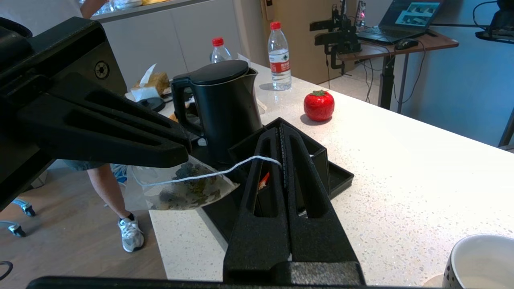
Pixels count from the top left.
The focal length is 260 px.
Which side edge of the image does the black kettle manage to be nearer to than the red tomato-shaped jar, right or left? Left.
Suppose the picture is spun 180°: on which side of the black kettle does the red tomato-shaped jar land, right or left? Left.
